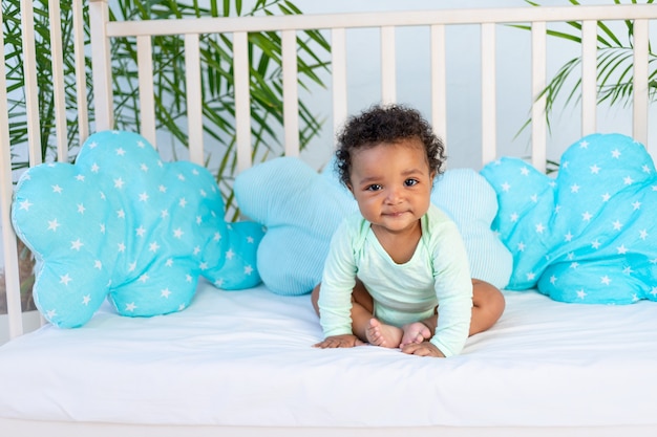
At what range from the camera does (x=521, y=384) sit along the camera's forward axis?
109 centimetres

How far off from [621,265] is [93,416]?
984 millimetres

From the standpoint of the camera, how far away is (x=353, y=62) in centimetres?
235

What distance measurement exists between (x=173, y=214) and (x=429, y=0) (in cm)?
113

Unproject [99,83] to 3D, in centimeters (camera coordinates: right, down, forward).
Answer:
(-51, -30, 178)

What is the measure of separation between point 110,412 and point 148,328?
217 mm

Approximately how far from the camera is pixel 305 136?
2408 millimetres

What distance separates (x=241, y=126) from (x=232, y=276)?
37 cm

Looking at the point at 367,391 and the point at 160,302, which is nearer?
the point at 367,391

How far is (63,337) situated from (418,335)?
561mm

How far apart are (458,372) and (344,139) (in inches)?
16.0

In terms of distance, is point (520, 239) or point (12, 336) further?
point (520, 239)

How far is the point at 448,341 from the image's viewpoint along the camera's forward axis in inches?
47.8

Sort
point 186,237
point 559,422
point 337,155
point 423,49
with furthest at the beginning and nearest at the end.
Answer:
point 423,49 > point 186,237 > point 337,155 > point 559,422

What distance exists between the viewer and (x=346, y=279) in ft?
4.33

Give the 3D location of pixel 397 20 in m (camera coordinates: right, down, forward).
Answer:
(0.15, -0.43, 1.76)

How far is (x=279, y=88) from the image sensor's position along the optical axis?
2098 millimetres

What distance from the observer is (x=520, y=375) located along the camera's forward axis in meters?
1.10

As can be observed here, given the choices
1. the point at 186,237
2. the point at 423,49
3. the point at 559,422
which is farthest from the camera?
the point at 423,49

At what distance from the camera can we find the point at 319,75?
2365 millimetres

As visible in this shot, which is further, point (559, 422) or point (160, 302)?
point (160, 302)

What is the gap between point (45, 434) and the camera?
118cm

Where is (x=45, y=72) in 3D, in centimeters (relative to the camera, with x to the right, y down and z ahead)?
(-77, -40, 221)
